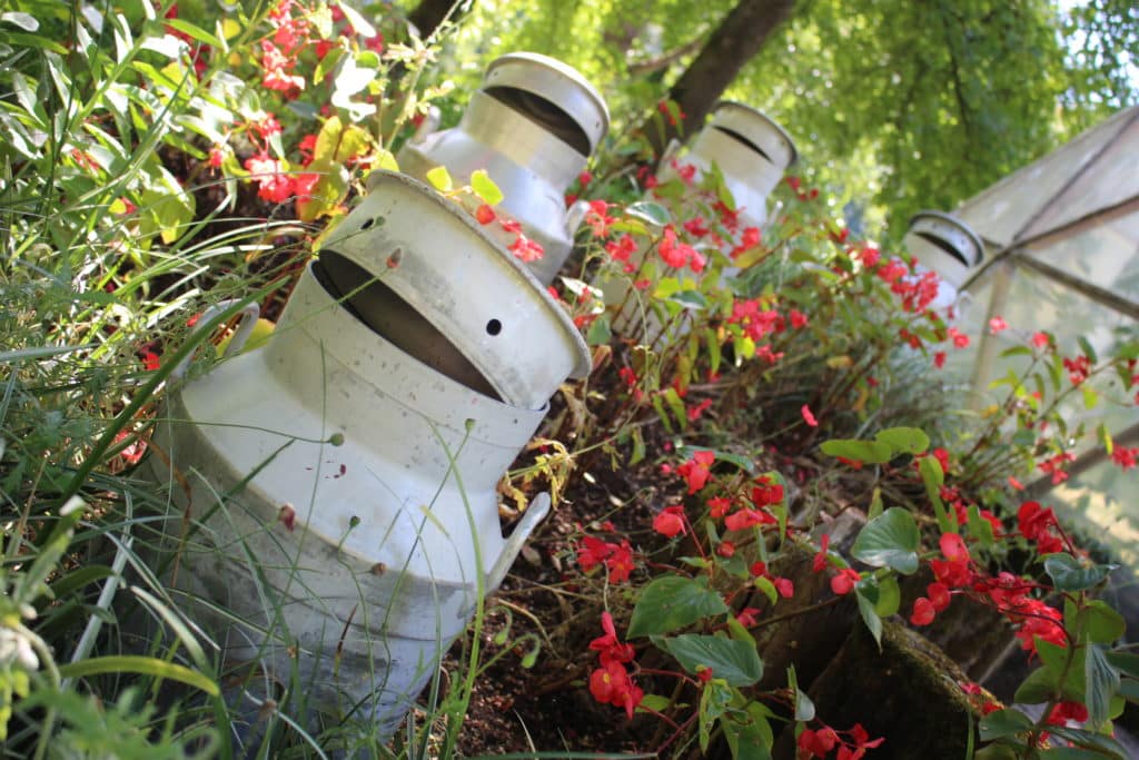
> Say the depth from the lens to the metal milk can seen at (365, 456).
112.3 centimeters
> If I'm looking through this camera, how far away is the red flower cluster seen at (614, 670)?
118.6 centimeters
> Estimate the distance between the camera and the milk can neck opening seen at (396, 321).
120.7 centimeters
